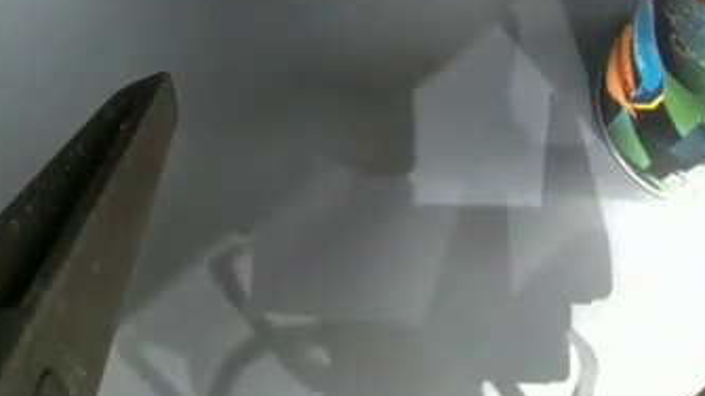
depth reading for the surface at <253, 378>: 0.208 metres
the surface at <373, 258> z-depth: 0.207 metres
est. distance the surface at <253, 378> to the surface at <110, 127>: 0.117 metres
distance camera to the surface at <110, 127>: 0.110 metres
the surface at <278, 41> camera range: 0.221 metres
estimated depth of the surface at <491, 60>: 0.210 metres
straight-line distance the surface at <405, 102> to the surface at <278, 41>: 0.046 metres
